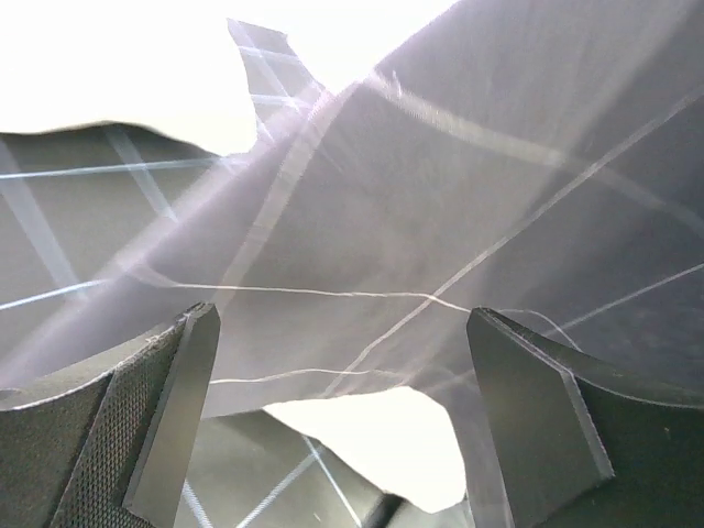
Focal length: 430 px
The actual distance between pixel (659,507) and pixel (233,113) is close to 46.3 cm.
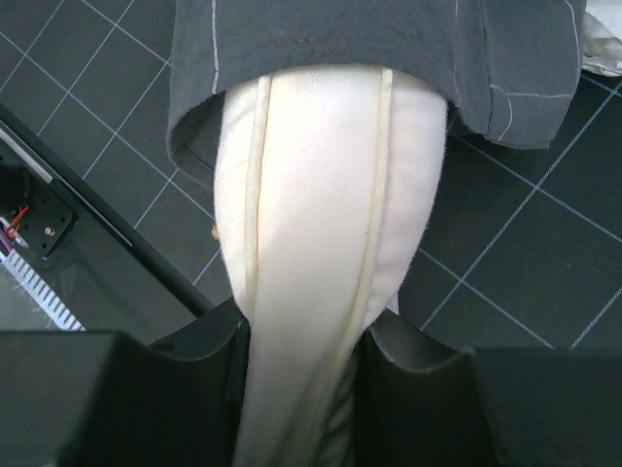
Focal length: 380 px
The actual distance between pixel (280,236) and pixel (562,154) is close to 35.1 cm.
